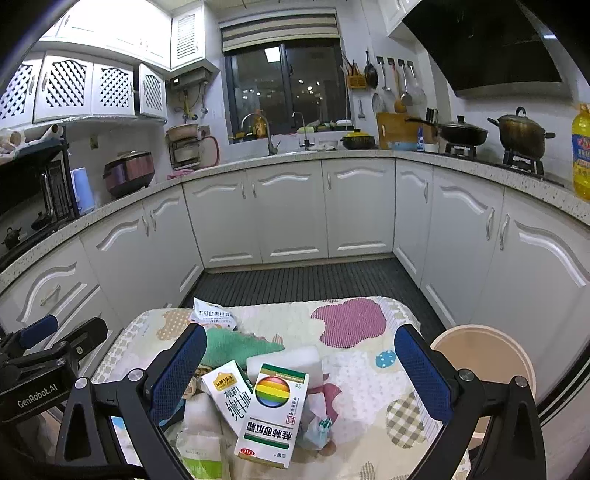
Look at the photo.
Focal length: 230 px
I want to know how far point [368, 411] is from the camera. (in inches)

approx. 8.6 inches

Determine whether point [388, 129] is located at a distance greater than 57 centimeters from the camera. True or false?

true

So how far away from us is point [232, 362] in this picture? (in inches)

approx. 9.6 inches

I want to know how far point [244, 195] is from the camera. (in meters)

approx. 1.329 meters

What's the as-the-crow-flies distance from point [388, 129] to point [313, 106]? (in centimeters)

approx. 71.0 centimeters

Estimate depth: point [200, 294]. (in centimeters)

approx. 137.6 centimeters

